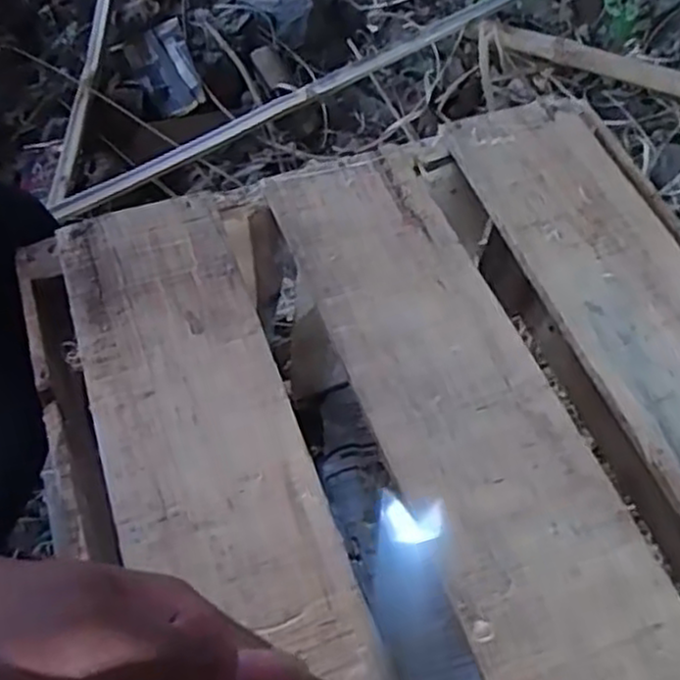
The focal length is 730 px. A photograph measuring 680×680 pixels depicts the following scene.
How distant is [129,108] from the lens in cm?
86.7

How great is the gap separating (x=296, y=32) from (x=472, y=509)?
0.77 metres

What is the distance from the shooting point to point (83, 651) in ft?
0.70

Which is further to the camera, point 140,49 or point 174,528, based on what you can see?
point 140,49

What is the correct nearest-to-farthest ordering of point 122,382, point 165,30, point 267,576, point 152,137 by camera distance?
point 267,576 → point 122,382 → point 152,137 → point 165,30

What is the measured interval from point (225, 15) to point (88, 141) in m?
0.28

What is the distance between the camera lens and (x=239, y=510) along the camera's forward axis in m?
0.33

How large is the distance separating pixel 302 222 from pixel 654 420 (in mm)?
208

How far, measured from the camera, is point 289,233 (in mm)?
405

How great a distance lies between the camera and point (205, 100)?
2.942 feet

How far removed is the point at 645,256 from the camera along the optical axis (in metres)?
0.41

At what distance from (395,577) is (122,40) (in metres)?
0.86

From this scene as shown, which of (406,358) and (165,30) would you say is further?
(165,30)

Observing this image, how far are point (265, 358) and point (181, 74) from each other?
0.66 meters

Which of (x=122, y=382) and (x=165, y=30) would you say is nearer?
(x=122, y=382)

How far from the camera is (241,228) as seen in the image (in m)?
0.43

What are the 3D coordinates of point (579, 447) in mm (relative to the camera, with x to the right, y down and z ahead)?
(112, 49, 352)

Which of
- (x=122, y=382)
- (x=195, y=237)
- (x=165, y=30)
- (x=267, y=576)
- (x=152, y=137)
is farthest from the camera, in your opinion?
(x=165, y=30)

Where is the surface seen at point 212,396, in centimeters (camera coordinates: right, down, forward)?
(-6.3, 2.7, 35.6)

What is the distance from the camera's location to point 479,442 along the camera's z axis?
352 millimetres

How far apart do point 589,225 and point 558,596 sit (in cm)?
20.7

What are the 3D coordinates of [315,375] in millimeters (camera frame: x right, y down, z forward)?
(-21, 29, 629)

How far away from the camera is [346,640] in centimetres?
30.9
